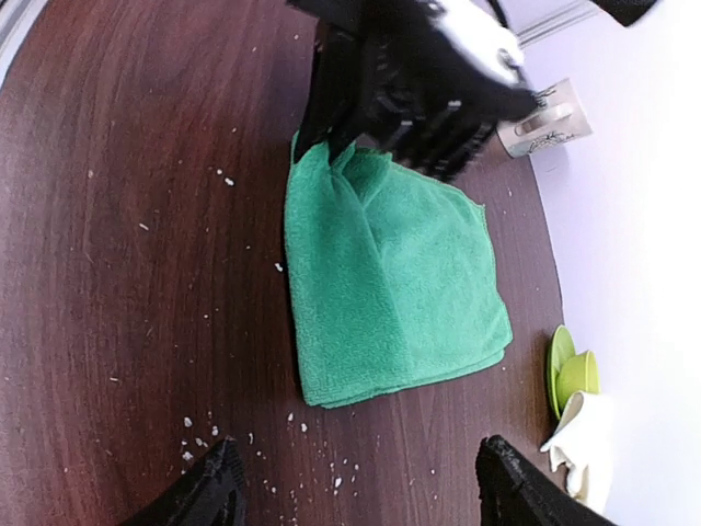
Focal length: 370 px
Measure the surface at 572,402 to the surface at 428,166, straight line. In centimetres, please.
roughly 43.3 cm

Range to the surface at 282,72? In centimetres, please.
Maybe 22.1 cm.

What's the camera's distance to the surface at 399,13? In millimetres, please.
Around 78 mm.

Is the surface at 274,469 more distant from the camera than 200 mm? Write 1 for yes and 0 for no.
0

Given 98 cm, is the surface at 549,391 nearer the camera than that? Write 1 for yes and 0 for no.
1

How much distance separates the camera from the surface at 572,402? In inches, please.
It's 15.2 in away.

